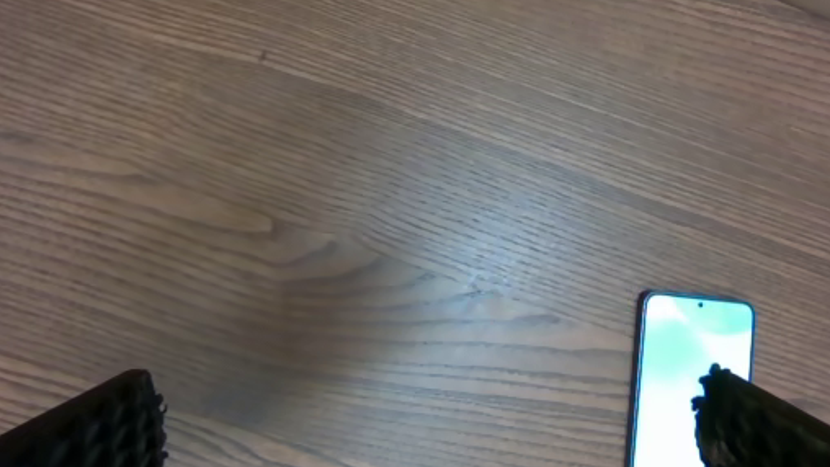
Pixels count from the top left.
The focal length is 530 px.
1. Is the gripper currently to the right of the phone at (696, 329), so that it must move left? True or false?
false
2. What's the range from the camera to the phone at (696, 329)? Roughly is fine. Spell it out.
thirty-three centimetres
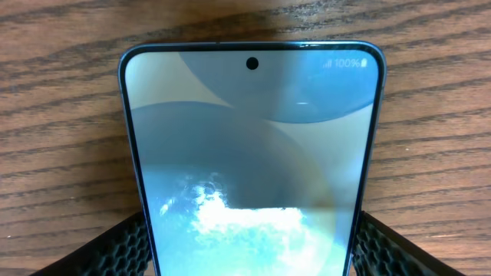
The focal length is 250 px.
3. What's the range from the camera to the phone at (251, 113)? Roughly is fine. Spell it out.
seven centimetres
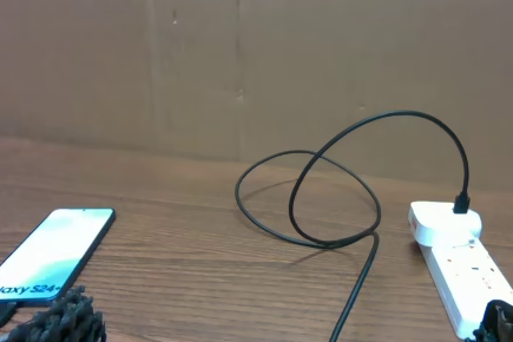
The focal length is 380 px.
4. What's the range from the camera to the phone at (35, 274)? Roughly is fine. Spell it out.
thirty-six centimetres
